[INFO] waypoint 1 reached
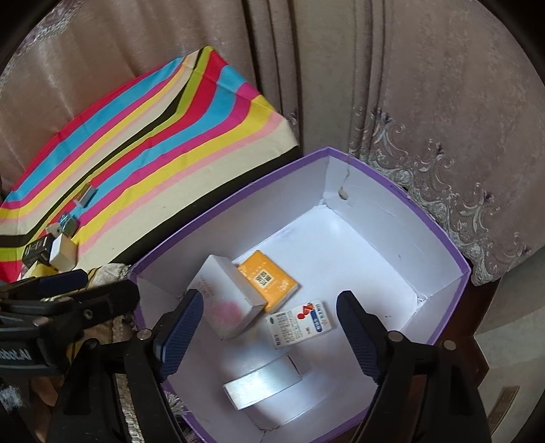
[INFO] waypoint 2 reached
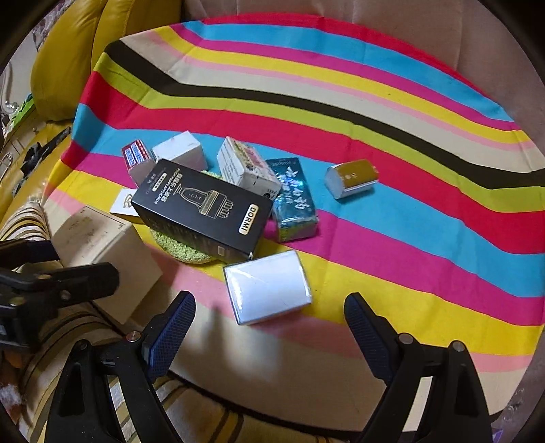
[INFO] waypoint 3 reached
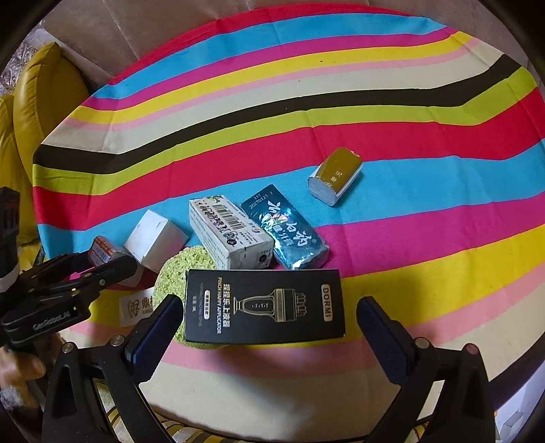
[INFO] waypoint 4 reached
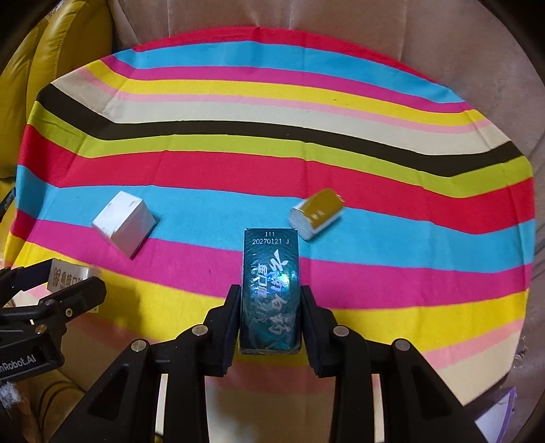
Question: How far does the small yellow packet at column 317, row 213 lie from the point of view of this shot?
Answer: 16.5 centimetres

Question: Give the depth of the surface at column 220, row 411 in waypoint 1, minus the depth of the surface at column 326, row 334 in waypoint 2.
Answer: 2.7 centimetres

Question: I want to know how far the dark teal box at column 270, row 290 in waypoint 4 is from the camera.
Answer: 10.1 centimetres

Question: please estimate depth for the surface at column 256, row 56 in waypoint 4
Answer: 30.7 centimetres

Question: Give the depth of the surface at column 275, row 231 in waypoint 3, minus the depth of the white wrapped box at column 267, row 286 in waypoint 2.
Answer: 2.8 centimetres

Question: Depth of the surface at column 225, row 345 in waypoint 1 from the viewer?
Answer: 24.5 centimetres

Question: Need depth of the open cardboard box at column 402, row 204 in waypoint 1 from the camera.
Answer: 21.3 centimetres

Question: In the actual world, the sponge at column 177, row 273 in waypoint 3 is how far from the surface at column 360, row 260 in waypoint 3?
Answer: 13.5 centimetres

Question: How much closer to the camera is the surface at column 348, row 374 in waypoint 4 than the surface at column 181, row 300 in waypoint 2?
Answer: 4.3 centimetres

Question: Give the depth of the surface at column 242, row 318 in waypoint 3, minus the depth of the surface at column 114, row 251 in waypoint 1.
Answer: -12.8 centimetres

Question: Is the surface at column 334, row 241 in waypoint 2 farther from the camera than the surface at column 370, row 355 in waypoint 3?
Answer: yep

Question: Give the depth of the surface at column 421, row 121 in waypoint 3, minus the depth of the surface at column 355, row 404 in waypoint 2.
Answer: 8.2 centimetres

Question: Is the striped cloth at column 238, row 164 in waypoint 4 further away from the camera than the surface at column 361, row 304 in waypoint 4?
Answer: yep

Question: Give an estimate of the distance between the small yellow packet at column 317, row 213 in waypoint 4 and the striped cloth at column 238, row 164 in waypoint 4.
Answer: 11.7 centimetres

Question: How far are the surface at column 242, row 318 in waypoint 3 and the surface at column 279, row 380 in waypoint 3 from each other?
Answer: 6.9 centimetres

